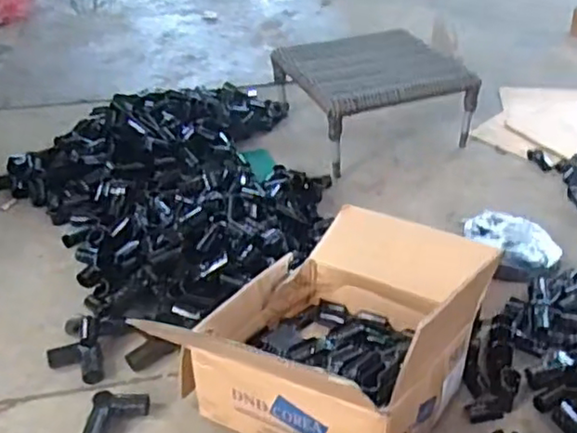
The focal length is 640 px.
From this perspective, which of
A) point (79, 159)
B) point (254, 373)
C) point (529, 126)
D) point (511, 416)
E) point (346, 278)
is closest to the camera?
point (254, 373)

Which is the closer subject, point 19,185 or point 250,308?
point 250,308

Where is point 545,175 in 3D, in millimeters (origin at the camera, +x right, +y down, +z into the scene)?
(650, -104, 1569)

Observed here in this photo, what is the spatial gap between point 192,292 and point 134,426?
23.9 centimetres

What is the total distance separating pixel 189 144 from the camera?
5.378 ft

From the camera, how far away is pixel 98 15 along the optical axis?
273.5 cm

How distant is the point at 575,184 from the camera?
4.996 ft

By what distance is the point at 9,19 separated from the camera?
258.1cm

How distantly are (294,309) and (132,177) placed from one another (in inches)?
23.45

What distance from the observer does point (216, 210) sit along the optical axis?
3.906 ft

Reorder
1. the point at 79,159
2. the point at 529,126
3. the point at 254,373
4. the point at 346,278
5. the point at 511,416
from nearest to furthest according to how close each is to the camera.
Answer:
the point at 254,373, the point at 511,416, the point at 346,278, the point at 79,159, the point at 529,126

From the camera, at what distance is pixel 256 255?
1180 mm

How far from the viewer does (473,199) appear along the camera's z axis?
1.510 meters

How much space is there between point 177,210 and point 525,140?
3.473 feet

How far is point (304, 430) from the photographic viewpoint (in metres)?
0.858

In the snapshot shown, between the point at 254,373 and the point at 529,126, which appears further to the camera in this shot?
the point at 529,126

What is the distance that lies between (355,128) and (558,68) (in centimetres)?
94.6

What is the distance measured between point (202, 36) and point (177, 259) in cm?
153.1

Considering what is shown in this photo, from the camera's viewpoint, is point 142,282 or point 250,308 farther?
point 142,282

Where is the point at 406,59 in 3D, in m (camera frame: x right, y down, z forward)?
(0.311, -0.416, 1.667)

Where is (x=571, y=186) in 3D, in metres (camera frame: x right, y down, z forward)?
(0.699, -0.074, 1.525)

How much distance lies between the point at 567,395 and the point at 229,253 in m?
0.612

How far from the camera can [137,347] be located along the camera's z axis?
1.116m
